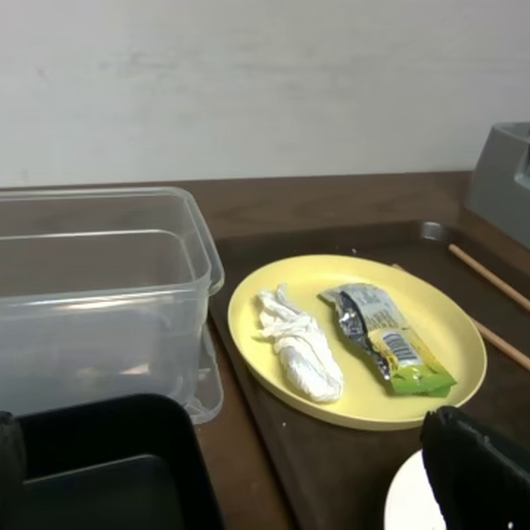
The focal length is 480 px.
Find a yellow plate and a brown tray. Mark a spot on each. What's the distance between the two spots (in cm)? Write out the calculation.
Yellow plate: at (368, 410), depth ≈ 30.6 cm
Brown tray: at (336, 463), depth ≈ 27.5 cm
Gap across the image ≈ 3.5 cm
Depth gap = 30.6 − 27.5 = 3.1 cm
Distance = √(gap across the image² + depth gap²) = √(3.5² + 3.1²) = 4.7 cm
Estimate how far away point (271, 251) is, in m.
0.46
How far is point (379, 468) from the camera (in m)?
0.27
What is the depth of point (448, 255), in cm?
48.1
